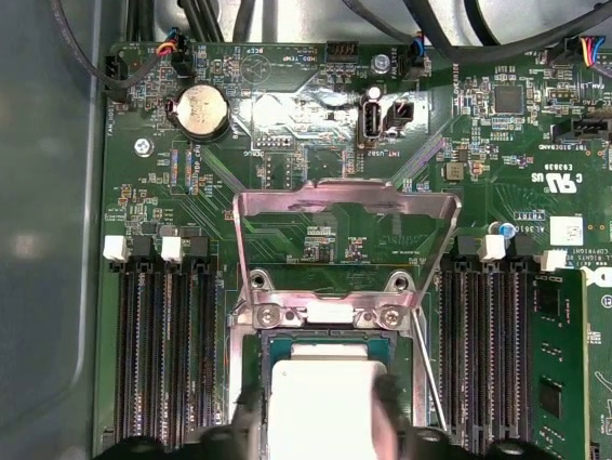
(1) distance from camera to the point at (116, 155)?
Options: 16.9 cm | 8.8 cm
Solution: 16.9 cm
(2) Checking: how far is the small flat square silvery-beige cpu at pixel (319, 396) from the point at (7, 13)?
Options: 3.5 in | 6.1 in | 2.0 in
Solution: 6.1 in
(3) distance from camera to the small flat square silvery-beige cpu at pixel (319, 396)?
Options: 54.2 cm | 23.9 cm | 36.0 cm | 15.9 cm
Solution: 15.9 cm
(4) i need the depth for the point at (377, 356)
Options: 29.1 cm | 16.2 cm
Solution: 16.2 cm
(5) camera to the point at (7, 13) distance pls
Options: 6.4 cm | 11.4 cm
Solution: 11.4 cm
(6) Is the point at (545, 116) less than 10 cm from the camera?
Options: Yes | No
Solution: No
